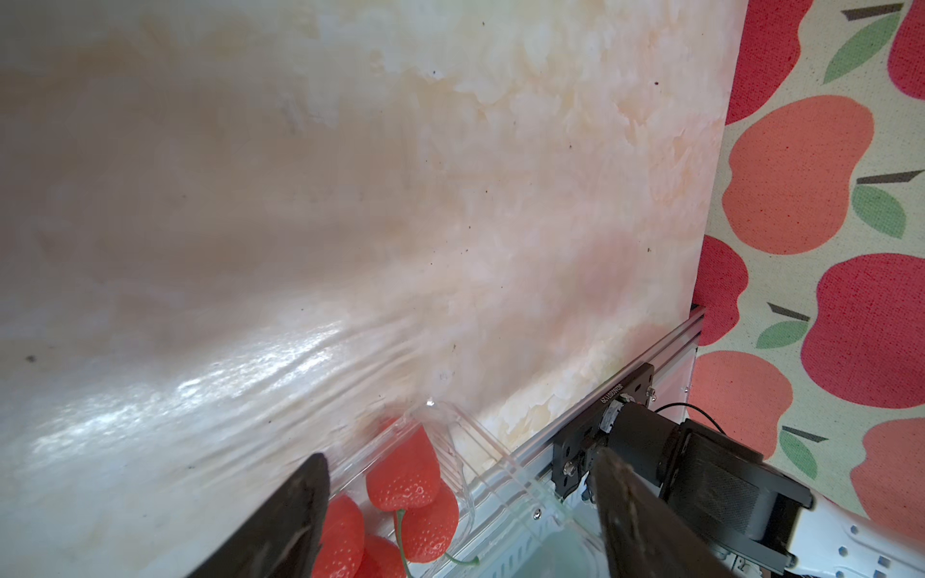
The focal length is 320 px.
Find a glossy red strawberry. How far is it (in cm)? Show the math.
Position in the image: (403, 480)
Endpoints: (388, 455), (430, 502)
Size in the image = sqrt((430 - 388)^2 + (502 - 455)^2) = 63 px
Real size: about 3.2 cm
Depth = focal length * real size / size in the image = 320 * 3.2 / 63 = 16.3 cm
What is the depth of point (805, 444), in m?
0.480
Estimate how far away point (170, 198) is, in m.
0.109
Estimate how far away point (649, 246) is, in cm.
35.7
